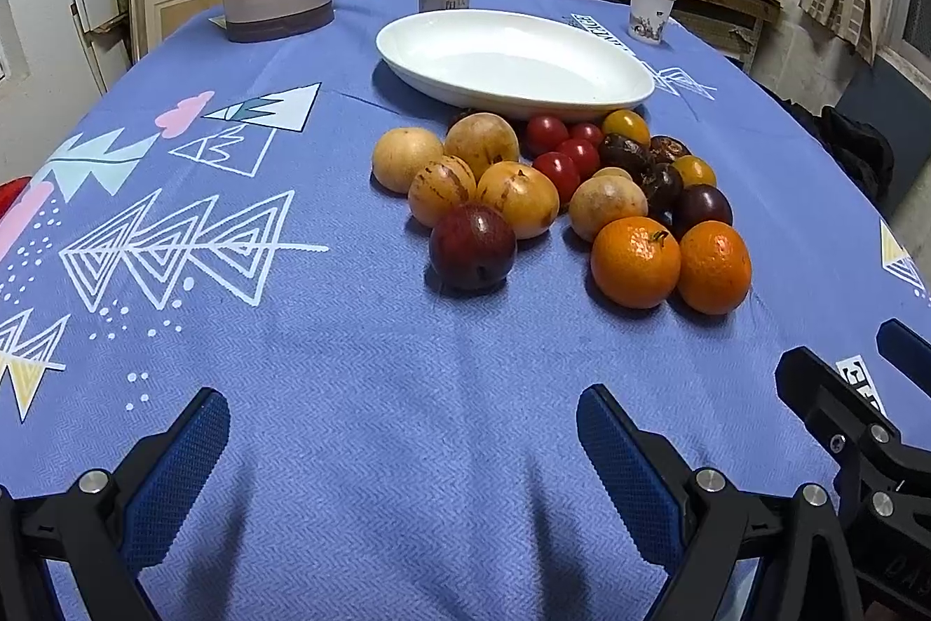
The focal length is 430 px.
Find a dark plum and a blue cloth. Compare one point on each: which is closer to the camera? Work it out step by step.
Dark plum: at (471, 247), depth ~ 18.4 cm
Blue cloth: at (374, 422), depth ~ 16.0 cm
Depths: 16.0 < 18.4
Closer to the camera: blue cloth
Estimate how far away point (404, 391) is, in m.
0.17
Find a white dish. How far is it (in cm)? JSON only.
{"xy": [514, 60], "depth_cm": 39.3}
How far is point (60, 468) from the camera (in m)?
0.14
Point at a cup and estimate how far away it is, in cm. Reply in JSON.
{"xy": [648, 11], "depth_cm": 46.7}
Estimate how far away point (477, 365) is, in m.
0.18
